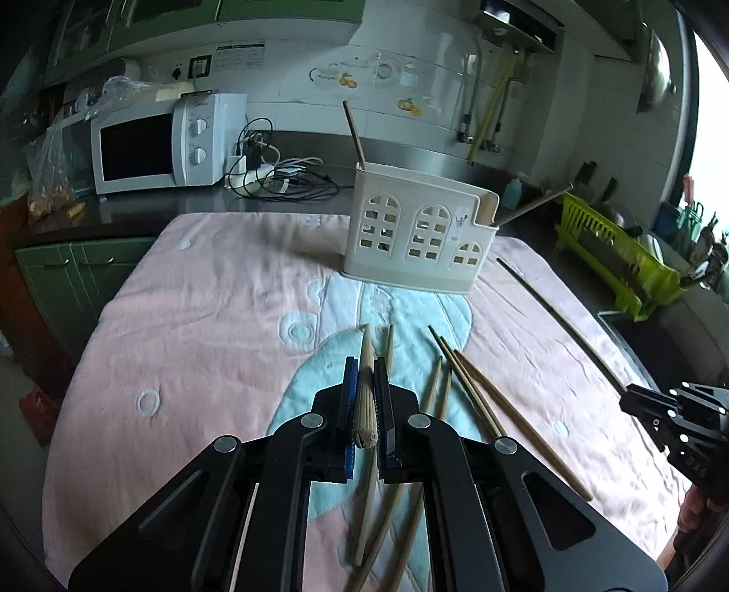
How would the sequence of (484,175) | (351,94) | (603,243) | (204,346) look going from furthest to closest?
(484,175), (351,94), (603,243), (204,346)

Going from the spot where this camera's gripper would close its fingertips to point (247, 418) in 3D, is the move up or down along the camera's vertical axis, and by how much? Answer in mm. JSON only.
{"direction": "down", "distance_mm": 64}

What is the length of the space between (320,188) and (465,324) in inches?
21.76

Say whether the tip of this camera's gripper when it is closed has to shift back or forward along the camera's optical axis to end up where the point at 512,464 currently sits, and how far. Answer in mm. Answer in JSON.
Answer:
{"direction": "back", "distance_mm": 80}

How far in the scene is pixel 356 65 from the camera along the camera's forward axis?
73.7 centimetres

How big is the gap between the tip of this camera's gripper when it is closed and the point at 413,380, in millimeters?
143

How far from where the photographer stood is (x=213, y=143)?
0.53 metres

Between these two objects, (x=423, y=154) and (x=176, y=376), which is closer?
(x=176, y=376)

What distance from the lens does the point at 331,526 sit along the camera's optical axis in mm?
141

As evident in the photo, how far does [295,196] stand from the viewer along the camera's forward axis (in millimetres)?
632

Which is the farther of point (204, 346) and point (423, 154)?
point (423, 154)

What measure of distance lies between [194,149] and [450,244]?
2.057ft

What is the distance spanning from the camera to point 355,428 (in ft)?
0.24

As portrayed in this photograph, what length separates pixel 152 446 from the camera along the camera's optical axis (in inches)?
5.76

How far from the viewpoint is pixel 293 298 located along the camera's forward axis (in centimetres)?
31.9

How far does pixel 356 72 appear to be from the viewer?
755mm

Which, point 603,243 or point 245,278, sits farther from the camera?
point 603,243

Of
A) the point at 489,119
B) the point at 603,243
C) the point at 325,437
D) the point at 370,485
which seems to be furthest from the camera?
the point at 489,119

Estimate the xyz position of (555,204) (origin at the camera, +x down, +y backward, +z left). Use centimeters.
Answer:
(-34.1, -85.5, -71.5)

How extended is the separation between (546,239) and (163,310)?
1.00m

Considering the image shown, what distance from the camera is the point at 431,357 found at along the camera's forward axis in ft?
0.93

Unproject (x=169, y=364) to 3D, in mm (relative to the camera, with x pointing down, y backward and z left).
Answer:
(65, -209, 185)

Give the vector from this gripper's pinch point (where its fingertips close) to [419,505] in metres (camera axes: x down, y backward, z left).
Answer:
(0.121, -0.031, -0.039)

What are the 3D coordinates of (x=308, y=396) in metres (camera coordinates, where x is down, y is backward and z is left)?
(0.086, -0.223, 0.050)

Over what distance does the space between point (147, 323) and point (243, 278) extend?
0.447 ft

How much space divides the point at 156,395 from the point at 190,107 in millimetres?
636

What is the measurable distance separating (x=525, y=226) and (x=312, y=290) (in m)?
0.82
